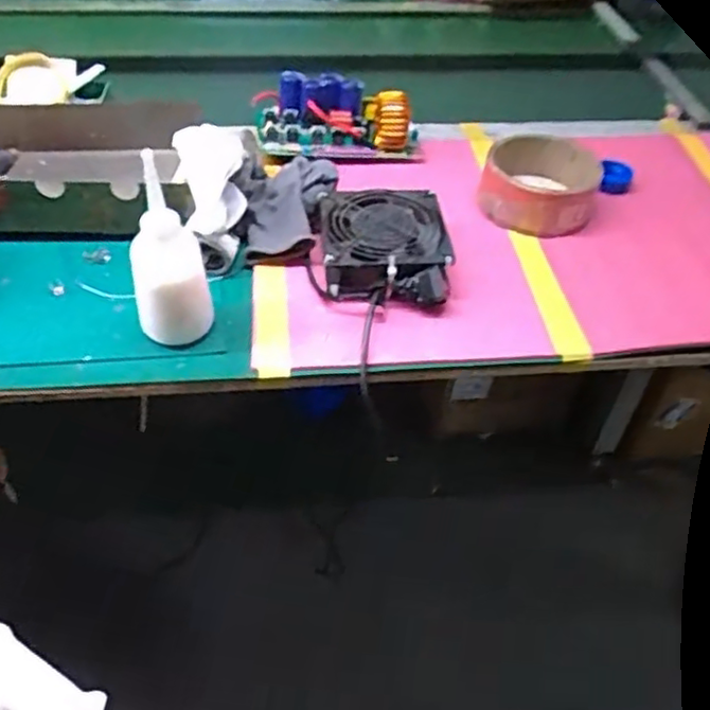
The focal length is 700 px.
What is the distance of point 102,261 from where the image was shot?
0.702m

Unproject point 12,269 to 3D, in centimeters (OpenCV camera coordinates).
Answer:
(-33.6, -8.4, 69.0)

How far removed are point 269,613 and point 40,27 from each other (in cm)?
106.2

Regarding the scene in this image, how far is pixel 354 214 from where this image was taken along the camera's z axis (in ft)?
2.312

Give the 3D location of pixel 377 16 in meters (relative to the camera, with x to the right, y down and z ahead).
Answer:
(0.040, -0.595, 1.237)

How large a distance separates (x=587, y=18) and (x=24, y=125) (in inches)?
36.05

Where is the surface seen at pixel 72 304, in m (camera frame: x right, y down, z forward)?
(-0.269, -0.048, 0.671)

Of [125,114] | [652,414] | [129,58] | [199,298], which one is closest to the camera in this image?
[199,298]

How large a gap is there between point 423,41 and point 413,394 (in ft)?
2.275

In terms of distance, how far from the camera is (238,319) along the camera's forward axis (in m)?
0.665

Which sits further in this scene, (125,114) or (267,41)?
(267,41)

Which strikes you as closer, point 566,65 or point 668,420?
point 566,65

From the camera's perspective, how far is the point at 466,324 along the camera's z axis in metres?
0.662

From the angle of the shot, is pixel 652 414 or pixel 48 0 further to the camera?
pixel 652 414

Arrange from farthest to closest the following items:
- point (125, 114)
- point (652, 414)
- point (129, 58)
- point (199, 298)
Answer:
1. point (652, 414)
2. point (129, 58)
3. point (125, 114)
4. point (199, 298)

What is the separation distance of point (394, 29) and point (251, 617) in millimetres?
994

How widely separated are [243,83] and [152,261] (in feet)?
1.852

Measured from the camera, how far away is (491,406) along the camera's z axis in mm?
1513

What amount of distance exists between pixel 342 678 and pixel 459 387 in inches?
24.40

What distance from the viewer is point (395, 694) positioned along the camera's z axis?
112.4 centimetres

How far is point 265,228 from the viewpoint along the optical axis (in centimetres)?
72.3

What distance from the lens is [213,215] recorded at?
698 mm

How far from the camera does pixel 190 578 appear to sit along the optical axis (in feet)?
3.357
